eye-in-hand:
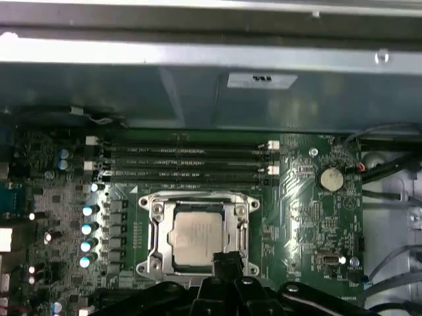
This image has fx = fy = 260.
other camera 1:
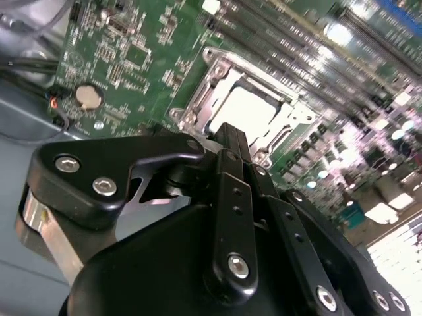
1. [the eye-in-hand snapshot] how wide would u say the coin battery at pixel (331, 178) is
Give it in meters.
0.021
